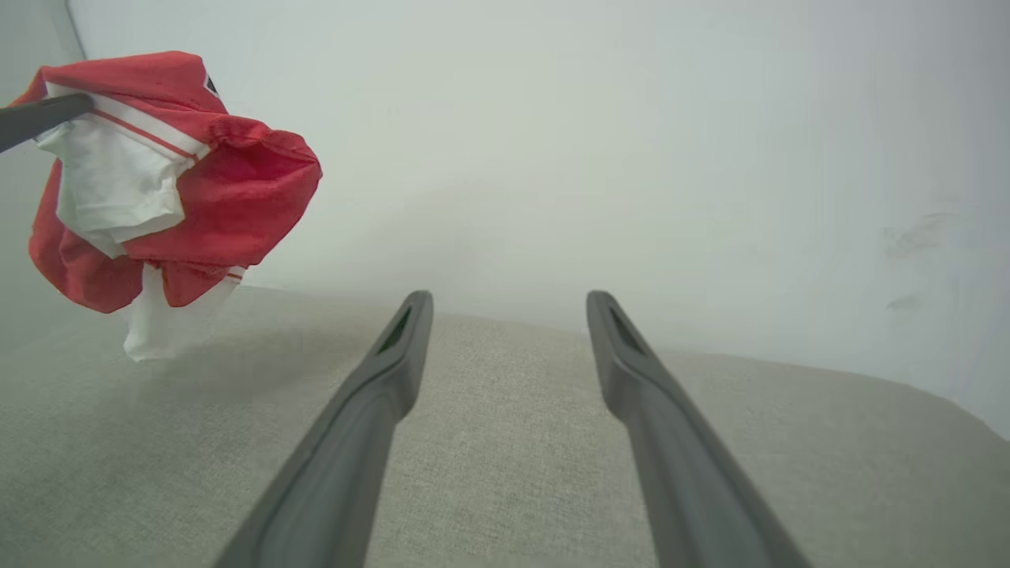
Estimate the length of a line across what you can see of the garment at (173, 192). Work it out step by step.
Physical span ~ 17.5 cm
Edges: (159, 53), (185, 305)
Span in pixels = sqrt((185 - 159)**2 + (305 - 53)**2) = 253 px
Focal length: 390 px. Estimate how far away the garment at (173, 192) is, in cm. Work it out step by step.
Distance from the camera = focal length * physical span / span in pixels = 390 * 17.5 / 253 = 27.0 cm
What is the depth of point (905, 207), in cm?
46.0
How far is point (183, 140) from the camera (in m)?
0.245
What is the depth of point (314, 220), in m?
0.719
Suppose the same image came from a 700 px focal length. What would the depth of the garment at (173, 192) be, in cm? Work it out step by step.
Distance from the camera = focal length * physical span / span in pixels = 700 * 17.5 / 253 = 48.4 cm
